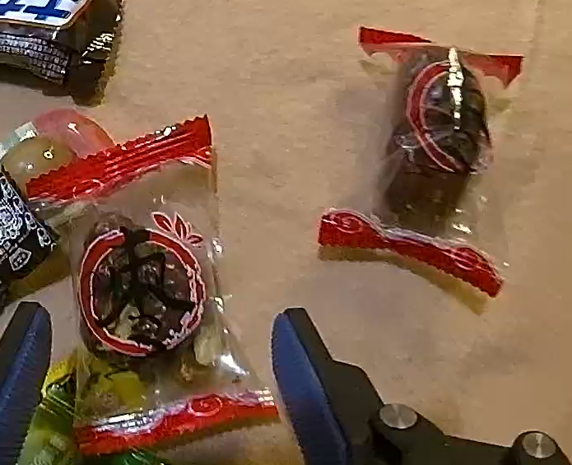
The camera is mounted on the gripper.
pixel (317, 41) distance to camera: 6.5 in.
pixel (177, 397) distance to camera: 5.3 in.
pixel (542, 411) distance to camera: 6.0 in.
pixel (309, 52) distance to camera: 6.4 in.
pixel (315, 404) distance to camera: 3.7 in.
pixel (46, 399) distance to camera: 5.1 in.
